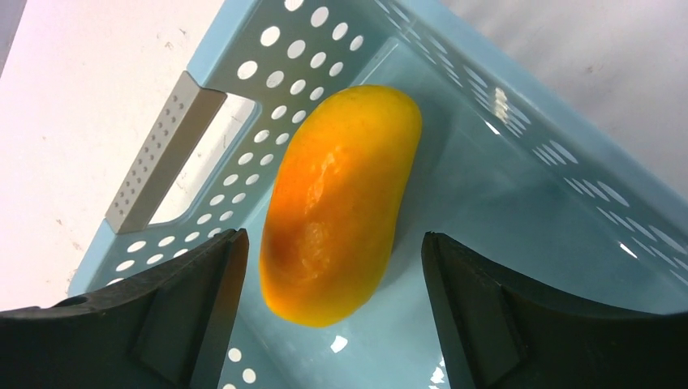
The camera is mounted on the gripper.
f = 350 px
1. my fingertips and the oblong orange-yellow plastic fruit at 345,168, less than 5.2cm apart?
Yes.
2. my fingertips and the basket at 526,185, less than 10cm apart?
Yes.
